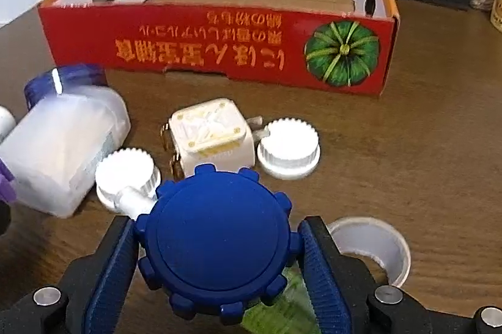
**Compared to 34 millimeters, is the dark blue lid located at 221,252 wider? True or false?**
true

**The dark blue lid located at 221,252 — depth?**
roughly 10.6 centimeters

